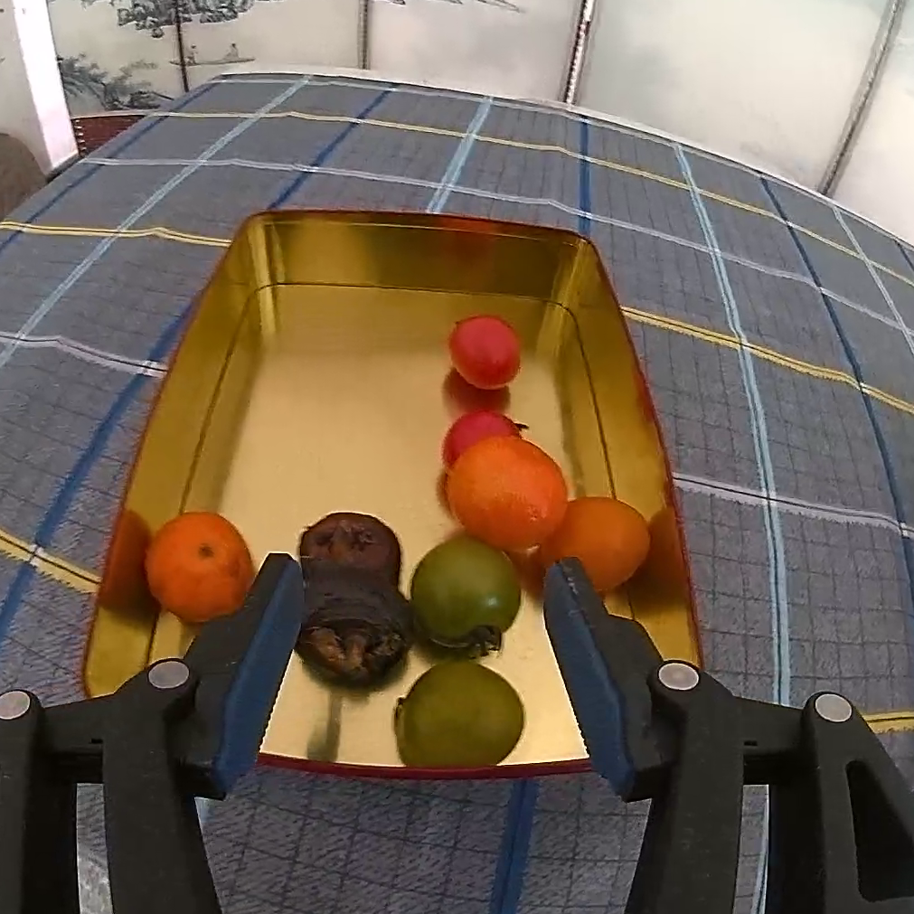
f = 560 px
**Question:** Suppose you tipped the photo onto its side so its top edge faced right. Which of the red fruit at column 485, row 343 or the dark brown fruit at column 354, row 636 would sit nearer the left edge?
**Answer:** The dark brown fruit.

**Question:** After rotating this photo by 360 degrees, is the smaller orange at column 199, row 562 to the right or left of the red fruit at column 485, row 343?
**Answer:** Left.

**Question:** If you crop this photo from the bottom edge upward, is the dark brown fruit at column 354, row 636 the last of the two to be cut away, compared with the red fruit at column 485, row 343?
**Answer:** No.

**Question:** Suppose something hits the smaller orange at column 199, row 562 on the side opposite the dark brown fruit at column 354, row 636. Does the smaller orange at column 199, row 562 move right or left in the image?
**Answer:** Right.

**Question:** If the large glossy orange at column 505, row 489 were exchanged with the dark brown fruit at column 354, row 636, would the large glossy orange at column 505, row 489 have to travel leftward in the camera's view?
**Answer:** Yes.

